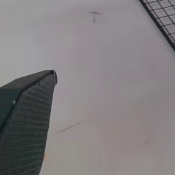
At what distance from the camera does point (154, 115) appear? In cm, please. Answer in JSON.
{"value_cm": 23.5}
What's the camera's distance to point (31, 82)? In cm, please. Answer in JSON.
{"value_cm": 8.6}
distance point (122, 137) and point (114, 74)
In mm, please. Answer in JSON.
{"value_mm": 58}
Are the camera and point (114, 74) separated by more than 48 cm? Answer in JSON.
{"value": false}
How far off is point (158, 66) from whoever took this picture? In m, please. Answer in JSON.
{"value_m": 0.261}
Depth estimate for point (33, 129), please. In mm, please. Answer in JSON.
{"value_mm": 84}
